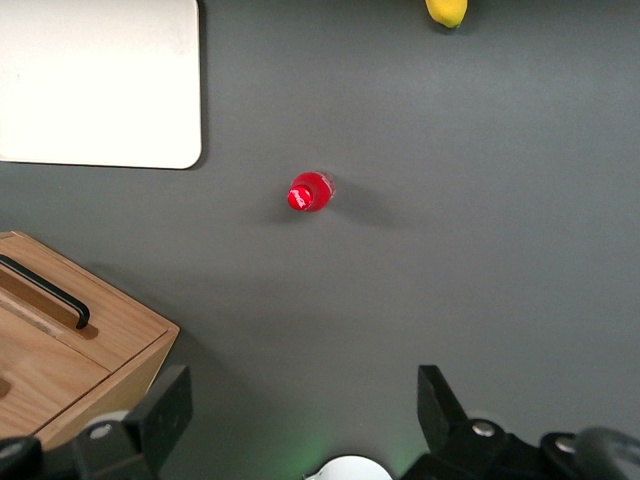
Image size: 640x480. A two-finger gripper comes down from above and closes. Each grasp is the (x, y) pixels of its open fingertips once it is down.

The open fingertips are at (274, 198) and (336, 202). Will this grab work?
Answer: Yes

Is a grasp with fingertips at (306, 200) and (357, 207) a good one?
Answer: No

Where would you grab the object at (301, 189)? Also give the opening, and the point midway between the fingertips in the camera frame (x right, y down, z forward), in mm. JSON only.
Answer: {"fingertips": [[292, 174], [323, 213]], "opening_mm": 57, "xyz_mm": [-20, -54, 452]}

